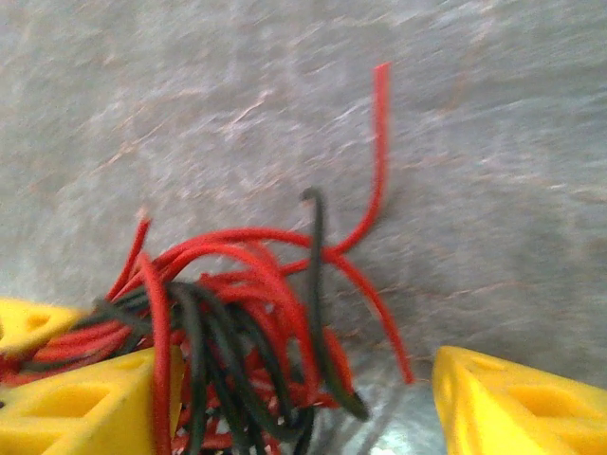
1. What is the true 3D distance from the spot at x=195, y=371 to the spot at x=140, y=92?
0.183 m
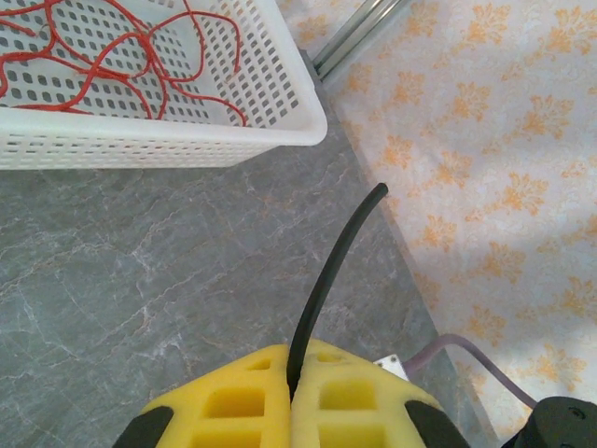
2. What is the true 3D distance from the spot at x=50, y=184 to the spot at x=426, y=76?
0.491 m
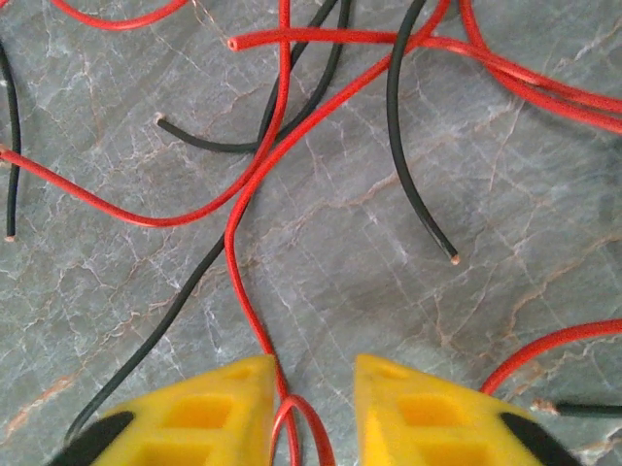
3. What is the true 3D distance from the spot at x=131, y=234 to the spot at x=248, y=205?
0.057 m
